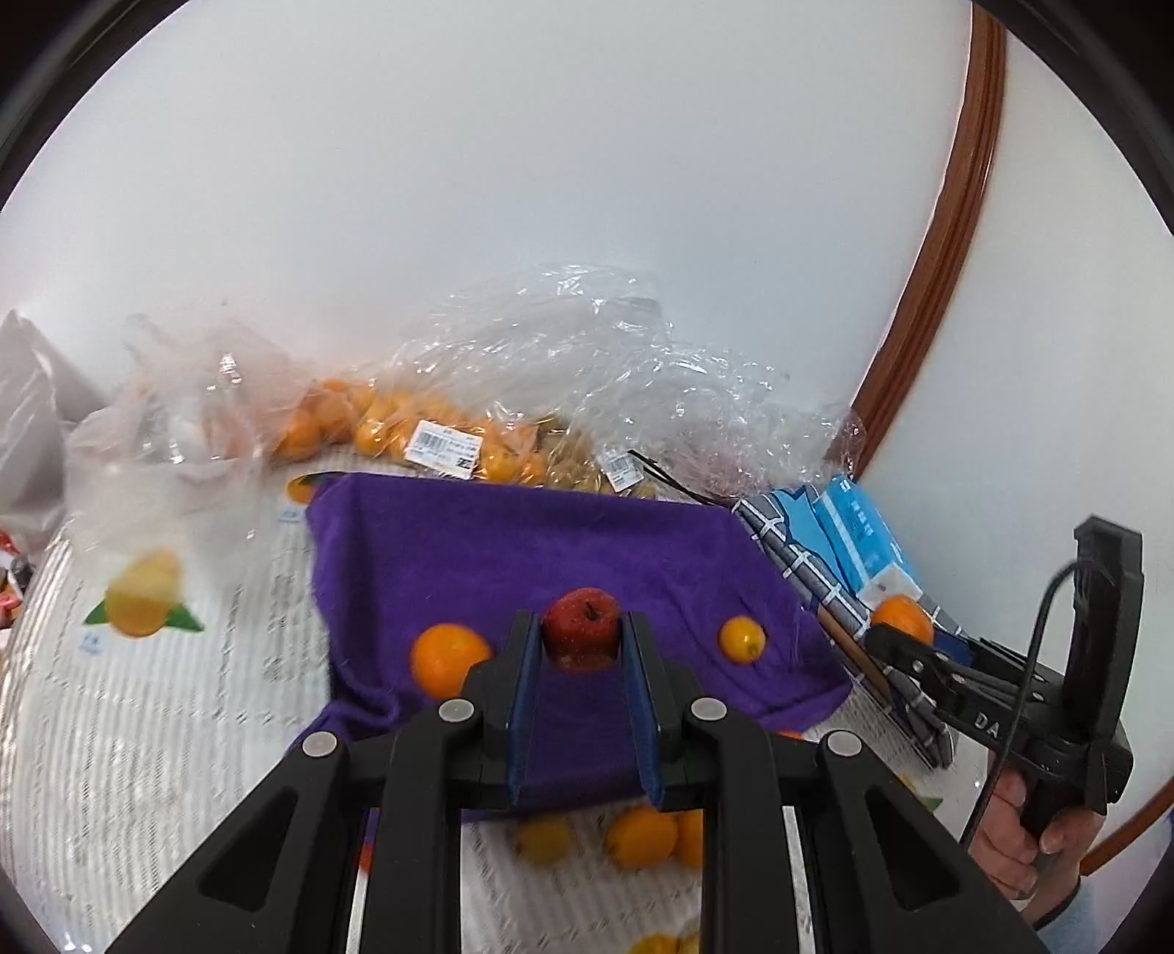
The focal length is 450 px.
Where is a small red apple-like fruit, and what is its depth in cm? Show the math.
Position in the image: (580, 624)
Endpoints: (581, 588), (581, 671)
Span in the image = 671 - 588 = 83 px
True span ~ 2.2 cm
Depth = focal length * true span / span in the image = 450 * 2.2 / 83 = 11.9 cm
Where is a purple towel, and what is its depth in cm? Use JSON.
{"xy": [413, 555], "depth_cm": 27.3}
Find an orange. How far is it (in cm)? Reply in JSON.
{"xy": [446, 650], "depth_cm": 20.1}
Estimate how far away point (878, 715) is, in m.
0.297
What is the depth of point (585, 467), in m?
0.394
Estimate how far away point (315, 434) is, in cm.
31.8
